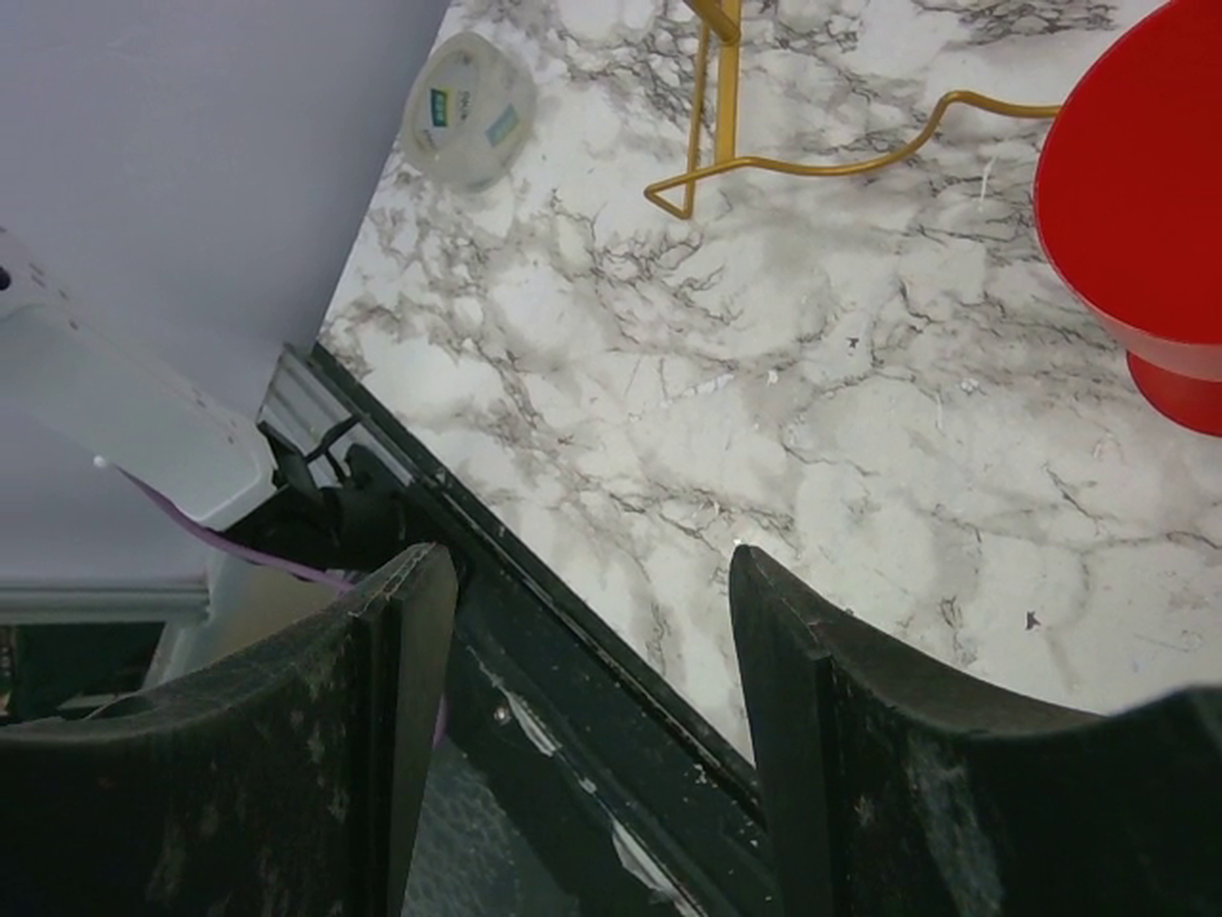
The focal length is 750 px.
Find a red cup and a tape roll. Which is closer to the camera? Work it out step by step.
Red cup: pixel (1131, 161), depth: about 18.3 cm
Tape roll: pixel (489, 119), depth: about 55.1 cm
Depths: 18.3 < 55.1
Closer to the camera: red cup
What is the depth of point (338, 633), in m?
0.10
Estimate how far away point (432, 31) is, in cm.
71.3
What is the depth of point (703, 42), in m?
0.46
